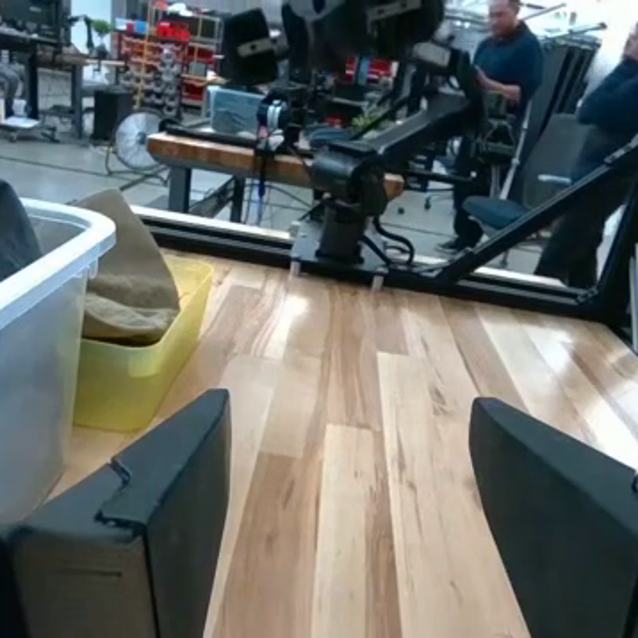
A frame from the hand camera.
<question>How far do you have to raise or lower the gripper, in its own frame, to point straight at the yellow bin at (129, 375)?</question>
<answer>109 mm down</answer>
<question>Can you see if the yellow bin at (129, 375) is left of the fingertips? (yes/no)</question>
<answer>yes</answer>
